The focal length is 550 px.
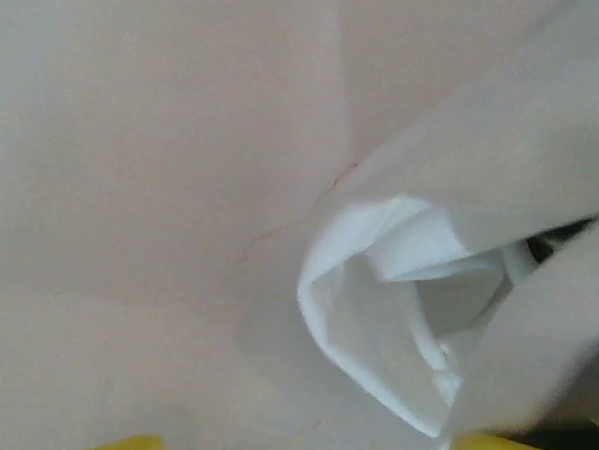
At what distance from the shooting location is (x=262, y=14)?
0.242 m

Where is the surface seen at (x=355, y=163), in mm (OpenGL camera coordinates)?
(23, 25, -228)

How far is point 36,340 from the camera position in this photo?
0.173m

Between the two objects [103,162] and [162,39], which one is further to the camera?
[162,39]

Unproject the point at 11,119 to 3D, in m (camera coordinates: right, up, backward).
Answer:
(-0.103, 0.038, -0.197)

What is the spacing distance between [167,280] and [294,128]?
8.1cm

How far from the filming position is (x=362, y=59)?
248mm

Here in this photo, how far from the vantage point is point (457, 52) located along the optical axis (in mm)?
264

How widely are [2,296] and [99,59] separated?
9.7 cm

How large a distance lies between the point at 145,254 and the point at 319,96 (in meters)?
0.099

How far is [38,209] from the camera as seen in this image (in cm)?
18.8

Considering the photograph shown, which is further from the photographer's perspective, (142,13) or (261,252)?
(142,13)

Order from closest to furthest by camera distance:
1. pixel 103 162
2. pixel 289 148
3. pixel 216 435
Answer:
pixel 216 435, pixel 103 162, pixel 289 148

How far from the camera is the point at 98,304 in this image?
0.182 metres

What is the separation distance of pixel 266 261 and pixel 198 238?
0.086 feet

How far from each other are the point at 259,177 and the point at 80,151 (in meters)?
0.066

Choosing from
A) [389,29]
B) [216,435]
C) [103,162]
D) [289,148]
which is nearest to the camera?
[216,435]

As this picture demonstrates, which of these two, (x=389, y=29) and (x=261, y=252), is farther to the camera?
(x=389, y=29)

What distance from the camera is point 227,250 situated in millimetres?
200

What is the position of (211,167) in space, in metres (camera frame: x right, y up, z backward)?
(-0.034, 0.022, -0.210)

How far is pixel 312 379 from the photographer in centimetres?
19.1

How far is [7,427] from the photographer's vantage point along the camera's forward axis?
162 millimetres

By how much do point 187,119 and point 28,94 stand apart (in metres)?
0.057
